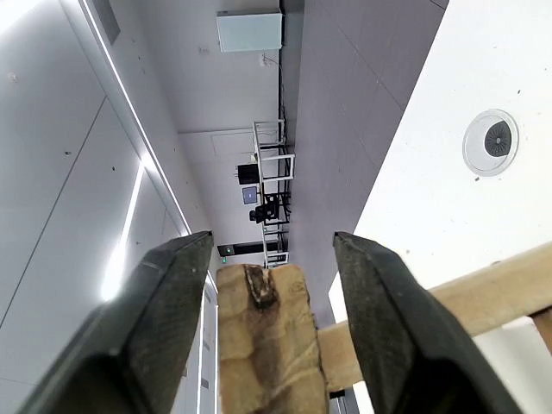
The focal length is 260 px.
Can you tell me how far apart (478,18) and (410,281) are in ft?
0.998

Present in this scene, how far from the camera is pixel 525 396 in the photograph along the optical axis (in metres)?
0.224

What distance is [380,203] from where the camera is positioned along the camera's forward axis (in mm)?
462

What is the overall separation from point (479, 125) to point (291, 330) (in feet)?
0.914

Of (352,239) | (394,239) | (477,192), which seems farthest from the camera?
(394,239)

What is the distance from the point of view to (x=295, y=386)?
0.077 m

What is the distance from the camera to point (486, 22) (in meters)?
0.227

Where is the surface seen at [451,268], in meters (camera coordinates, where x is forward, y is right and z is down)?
(0.305, 0.206, 0.054)

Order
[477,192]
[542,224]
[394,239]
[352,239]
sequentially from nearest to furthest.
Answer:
[352,239], [542,224], [477,192], [394,239]

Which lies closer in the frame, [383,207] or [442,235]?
[442,235]

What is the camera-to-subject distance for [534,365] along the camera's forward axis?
21.5 cm

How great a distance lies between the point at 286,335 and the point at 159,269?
0.047 metres

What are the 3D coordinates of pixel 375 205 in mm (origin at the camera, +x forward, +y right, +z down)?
(486, 188, -30)

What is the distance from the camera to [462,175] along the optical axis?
276 millimetres

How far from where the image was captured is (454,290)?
0.102m

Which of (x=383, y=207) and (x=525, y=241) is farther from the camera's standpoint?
(x=383, y=207)

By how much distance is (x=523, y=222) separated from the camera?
216mm

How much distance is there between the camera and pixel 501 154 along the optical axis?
23.1cm

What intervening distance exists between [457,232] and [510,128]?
115 mm

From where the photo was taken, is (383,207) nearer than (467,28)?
No

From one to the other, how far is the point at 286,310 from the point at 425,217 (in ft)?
1.046

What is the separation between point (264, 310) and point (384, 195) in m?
0.412

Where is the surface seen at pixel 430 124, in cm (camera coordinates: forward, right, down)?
(31.6, 18.8, -11.7)
